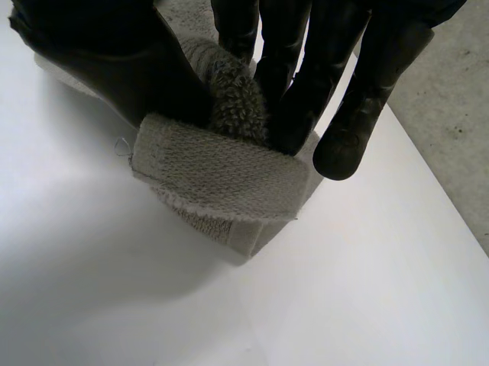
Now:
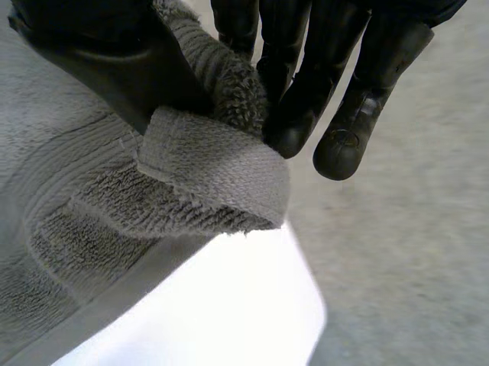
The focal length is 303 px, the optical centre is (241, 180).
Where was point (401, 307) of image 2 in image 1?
out of view
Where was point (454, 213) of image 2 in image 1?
out of view
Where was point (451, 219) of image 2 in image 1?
out of view
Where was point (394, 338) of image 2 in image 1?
out of view
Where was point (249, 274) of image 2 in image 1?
[472, 310]
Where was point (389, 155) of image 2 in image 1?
out of view
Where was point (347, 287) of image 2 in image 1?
out of view
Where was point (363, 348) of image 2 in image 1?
out of view
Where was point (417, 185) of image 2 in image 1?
out of view
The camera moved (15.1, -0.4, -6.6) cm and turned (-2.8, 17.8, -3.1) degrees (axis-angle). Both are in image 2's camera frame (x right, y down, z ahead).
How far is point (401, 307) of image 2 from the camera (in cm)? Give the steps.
Match in image 1: out of view, so can't triangulate
Estimated depth ≈ 63.2 cm
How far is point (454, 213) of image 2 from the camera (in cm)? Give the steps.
Match in image 1: out of view, so can't triangulate
Estimated depth ≈ 55.6 cm
